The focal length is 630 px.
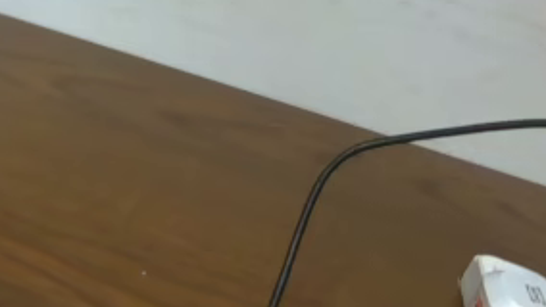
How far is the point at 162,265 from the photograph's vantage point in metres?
0.364

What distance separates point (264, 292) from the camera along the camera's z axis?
1.204 ft

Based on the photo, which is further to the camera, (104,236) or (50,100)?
(50,100)

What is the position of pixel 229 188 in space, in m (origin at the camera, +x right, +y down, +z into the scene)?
(-0.032, 0.026, 0.453)

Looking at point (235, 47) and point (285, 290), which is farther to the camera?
point (235, 47)

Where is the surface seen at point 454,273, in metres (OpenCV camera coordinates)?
(0.122, 0.082, 0.432)

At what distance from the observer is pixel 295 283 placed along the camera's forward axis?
0.381 m

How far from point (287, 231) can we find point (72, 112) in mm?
204

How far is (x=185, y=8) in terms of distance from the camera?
0.601 metres

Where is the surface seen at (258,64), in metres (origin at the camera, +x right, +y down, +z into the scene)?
(-0.016, -0.087, 0.615)

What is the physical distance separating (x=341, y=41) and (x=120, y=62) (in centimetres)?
21.3

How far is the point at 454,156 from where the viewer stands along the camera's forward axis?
0.627m

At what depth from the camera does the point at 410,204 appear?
49.8 centimetres

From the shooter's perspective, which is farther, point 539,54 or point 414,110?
point 414,110

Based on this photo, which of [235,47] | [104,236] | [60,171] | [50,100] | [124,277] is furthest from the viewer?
[235,47]

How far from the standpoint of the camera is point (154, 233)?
0.387 metres

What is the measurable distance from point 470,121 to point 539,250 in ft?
0.540

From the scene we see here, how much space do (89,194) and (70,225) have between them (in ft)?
0.119

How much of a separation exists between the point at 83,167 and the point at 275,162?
15.3cm

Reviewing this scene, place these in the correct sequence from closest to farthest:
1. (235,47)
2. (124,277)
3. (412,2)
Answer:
(124,277), (412,2), (235,47)

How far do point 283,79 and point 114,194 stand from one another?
0.257 metres

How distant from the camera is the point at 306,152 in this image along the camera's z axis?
533 mm

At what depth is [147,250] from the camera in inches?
14.66
